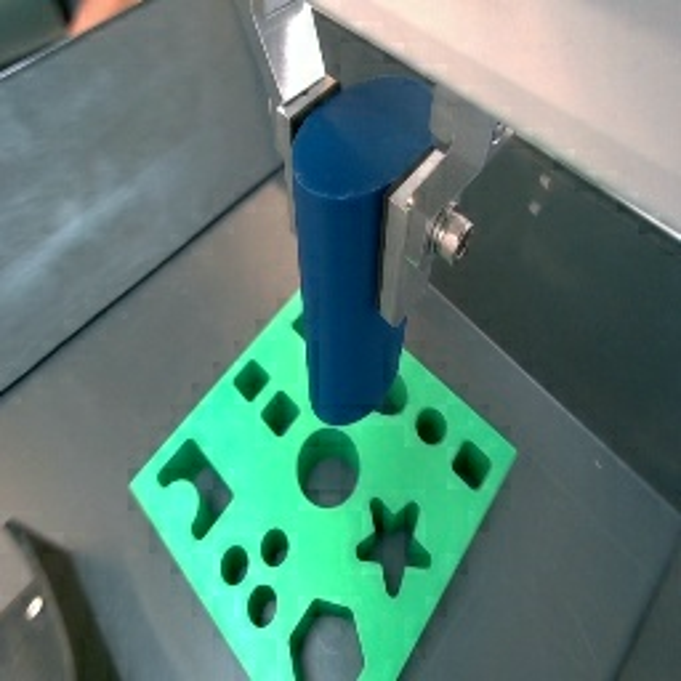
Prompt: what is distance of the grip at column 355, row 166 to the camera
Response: 11.2 cm

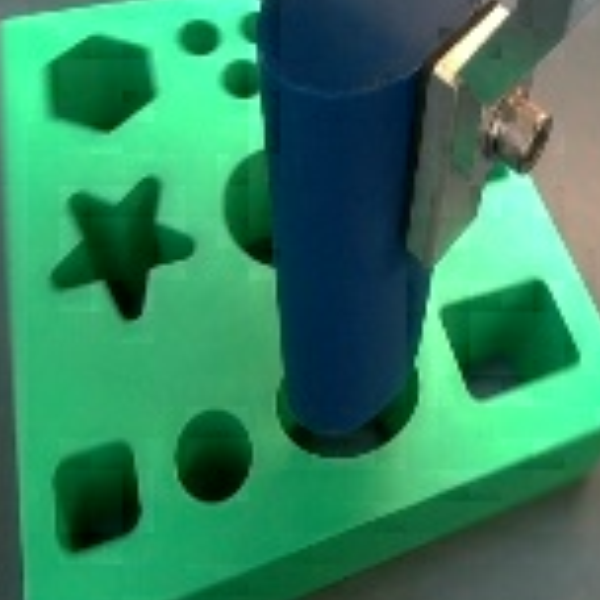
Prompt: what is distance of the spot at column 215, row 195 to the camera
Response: 27.0 cm

